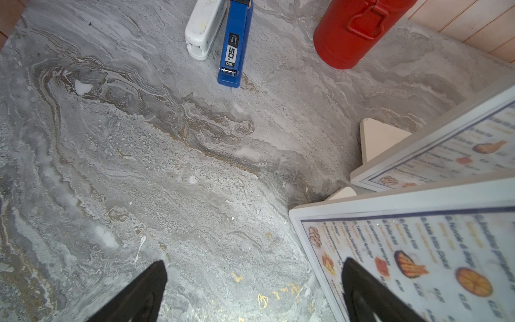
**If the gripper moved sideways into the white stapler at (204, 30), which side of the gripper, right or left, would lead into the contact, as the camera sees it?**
left

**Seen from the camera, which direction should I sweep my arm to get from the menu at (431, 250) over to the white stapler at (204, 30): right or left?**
left

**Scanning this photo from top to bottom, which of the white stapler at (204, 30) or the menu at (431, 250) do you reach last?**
the menu

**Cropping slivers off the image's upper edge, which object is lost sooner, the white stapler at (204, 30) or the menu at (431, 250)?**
the white stapler

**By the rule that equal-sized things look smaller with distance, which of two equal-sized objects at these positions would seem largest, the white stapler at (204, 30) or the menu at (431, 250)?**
the menu

